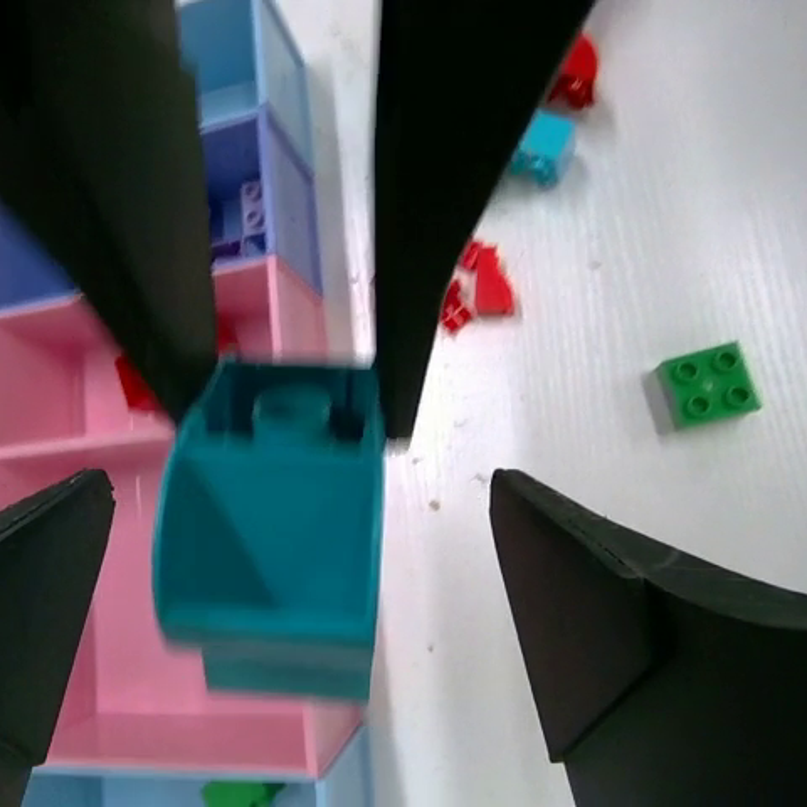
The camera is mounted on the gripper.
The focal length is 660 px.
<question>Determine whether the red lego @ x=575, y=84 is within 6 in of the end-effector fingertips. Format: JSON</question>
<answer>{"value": false}</answer>
